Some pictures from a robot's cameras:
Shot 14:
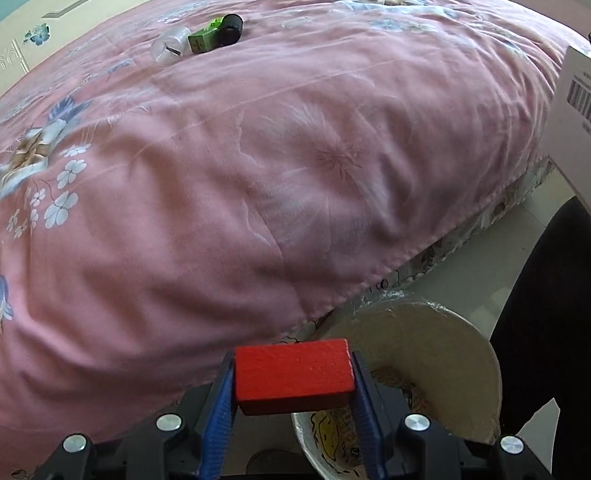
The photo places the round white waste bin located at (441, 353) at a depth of 41.4 cm.
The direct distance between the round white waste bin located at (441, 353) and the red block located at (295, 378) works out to 39.8 cm.
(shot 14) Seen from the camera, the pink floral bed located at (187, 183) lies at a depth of 19.8 cm.
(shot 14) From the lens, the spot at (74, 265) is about 17.5 cm away.
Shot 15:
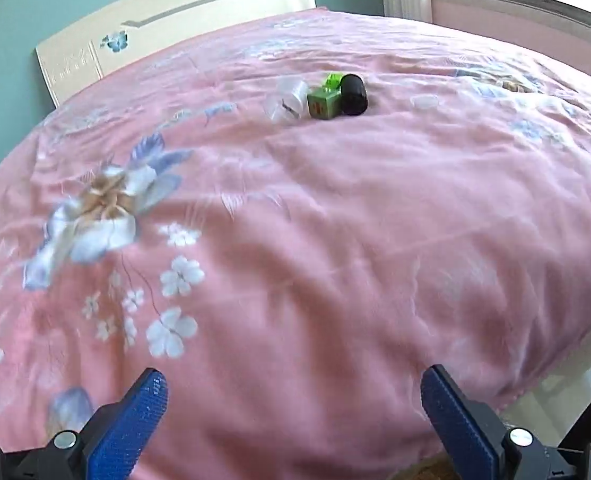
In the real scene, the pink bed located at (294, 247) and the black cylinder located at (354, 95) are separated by 24.3 cm, point to point.
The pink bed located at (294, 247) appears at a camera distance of 19.8 cm.
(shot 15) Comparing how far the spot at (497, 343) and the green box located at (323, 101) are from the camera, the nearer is the spot at (497, 343).
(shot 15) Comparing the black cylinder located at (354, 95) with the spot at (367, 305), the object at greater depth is the black cylinder located at (354, 95).
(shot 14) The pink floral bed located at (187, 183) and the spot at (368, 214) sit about 13.1 cm from each other.
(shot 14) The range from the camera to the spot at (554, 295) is 26.4 cm.
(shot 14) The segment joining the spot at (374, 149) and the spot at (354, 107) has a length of 3.5 cm.
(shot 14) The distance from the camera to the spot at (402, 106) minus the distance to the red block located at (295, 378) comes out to 13.6 cm.
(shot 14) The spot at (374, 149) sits 23.0 cm from the camera.
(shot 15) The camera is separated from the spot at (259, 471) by 14.1 cm.
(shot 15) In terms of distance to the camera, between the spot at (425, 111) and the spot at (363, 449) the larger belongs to the spot at (425, 111).
